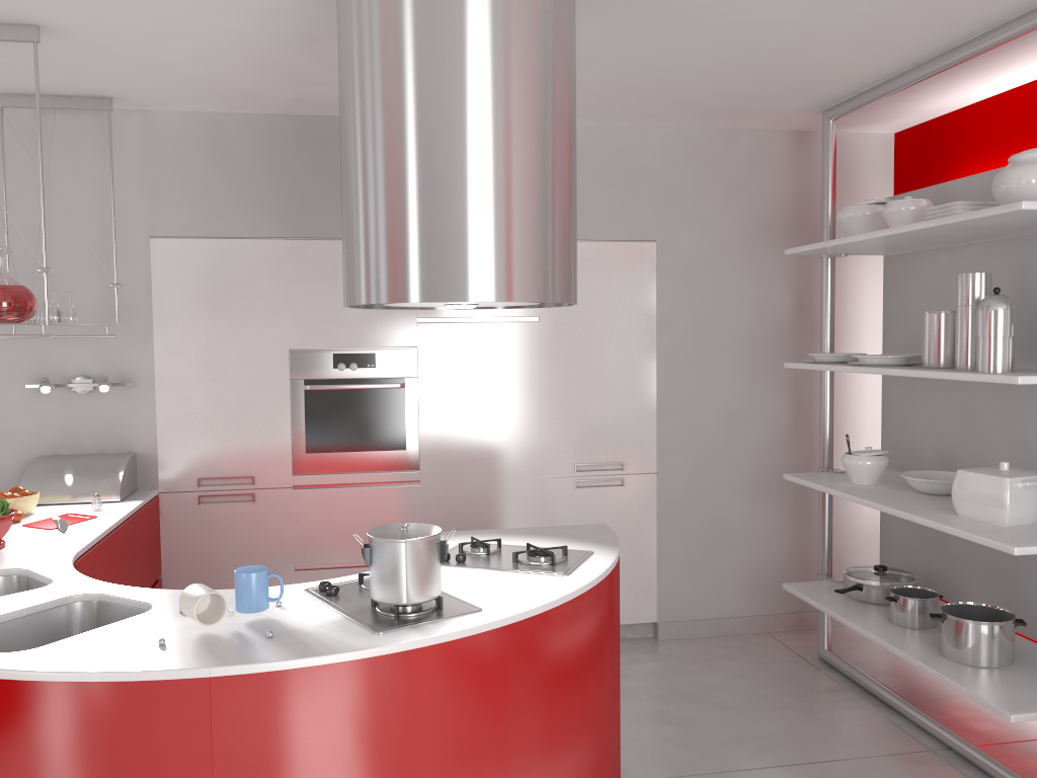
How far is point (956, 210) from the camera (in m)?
3.229
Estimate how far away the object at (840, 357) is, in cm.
393.1
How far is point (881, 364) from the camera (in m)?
3.548
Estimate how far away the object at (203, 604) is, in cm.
213.7
